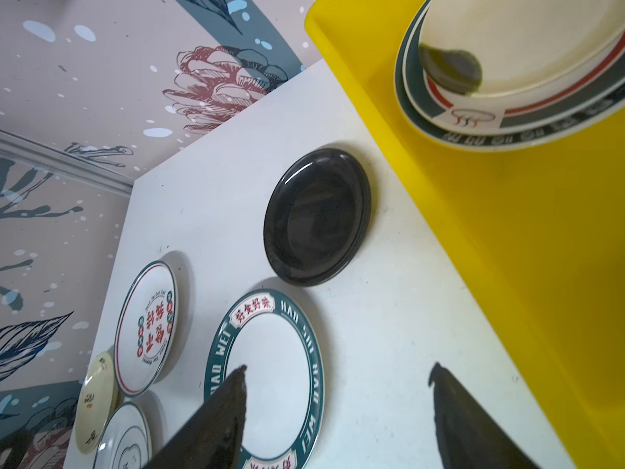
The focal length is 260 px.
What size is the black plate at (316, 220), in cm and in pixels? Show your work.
Physical size ~ 14.5 cm
Edge pixels: (292, 283), (341, 150)
Size in the image = sqrt((341 - 292)**2 + (283 - 150)**2) = 142 px
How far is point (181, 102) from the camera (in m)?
0.49
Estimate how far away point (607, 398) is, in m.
0.14
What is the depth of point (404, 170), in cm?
15.1
